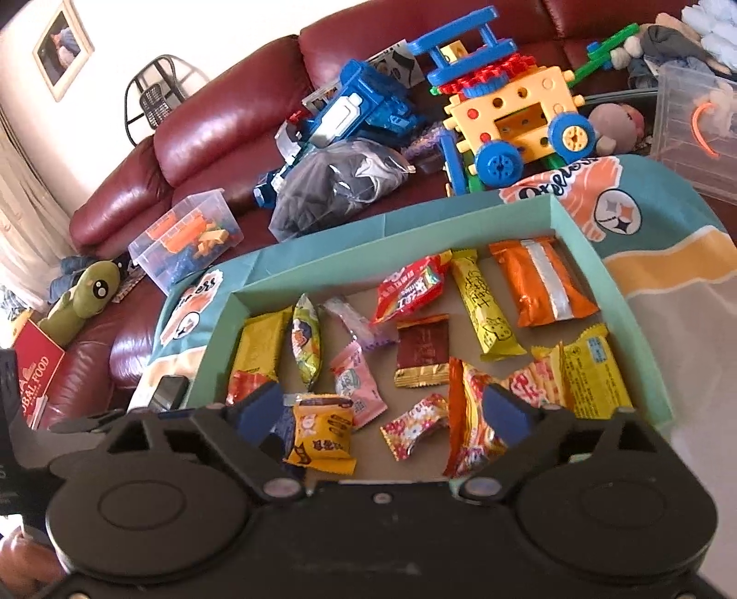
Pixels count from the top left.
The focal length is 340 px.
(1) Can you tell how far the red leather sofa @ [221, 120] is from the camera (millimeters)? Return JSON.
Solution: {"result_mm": 918}
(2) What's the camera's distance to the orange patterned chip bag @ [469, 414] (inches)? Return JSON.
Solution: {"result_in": 8.3}
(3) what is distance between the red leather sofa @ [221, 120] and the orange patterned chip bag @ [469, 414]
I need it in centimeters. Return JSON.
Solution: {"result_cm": 113.9}
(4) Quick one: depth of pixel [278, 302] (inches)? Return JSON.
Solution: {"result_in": 15.6}
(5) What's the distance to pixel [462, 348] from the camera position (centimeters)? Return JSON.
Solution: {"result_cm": 28.0}
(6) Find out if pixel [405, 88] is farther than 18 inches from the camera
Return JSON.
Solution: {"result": true}
